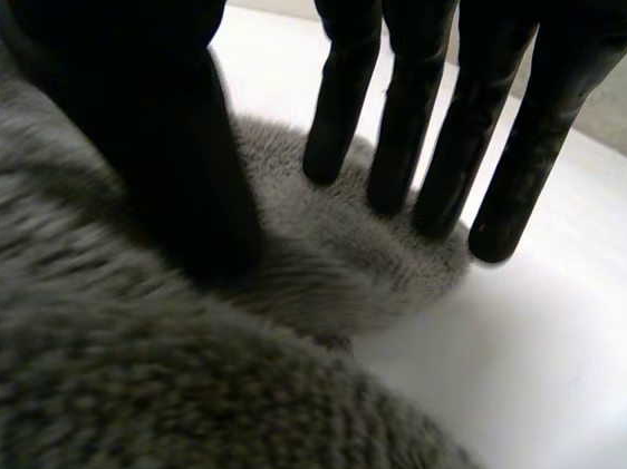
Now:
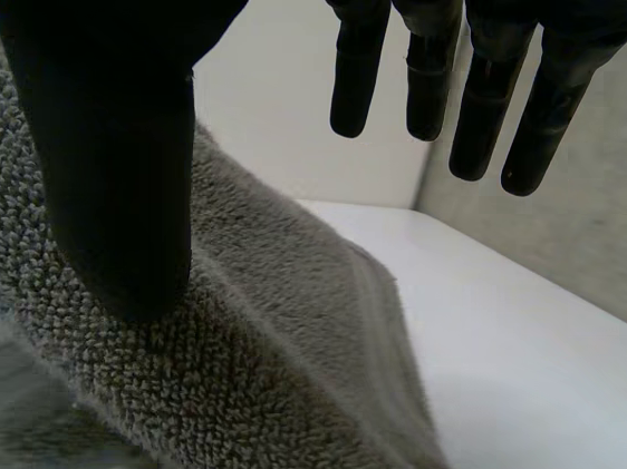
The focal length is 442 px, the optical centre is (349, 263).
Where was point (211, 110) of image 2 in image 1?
out of view
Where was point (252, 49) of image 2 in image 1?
out of view
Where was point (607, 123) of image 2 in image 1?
out of view
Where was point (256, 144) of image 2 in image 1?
out of view
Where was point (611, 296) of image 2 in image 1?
[591, 118]
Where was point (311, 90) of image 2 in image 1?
out of view
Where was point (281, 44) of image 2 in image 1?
out of view
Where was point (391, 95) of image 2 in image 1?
out of view
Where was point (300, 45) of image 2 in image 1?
out of view
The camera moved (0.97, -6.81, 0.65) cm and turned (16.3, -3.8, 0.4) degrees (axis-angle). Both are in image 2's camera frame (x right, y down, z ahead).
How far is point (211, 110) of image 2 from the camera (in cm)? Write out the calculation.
In image 1: out of view, so can't triangulate
Depth ≈ 62.9 cm
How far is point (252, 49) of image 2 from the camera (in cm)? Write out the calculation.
In image 1: out of view, so can't triangulate
Depth ≈ 61.6 cm
